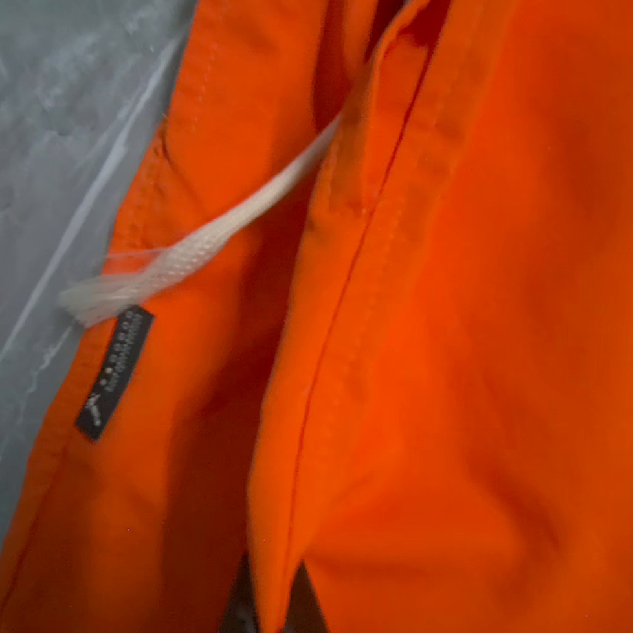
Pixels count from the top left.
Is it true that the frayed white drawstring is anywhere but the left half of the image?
no
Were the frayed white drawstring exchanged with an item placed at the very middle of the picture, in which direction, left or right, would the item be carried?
left
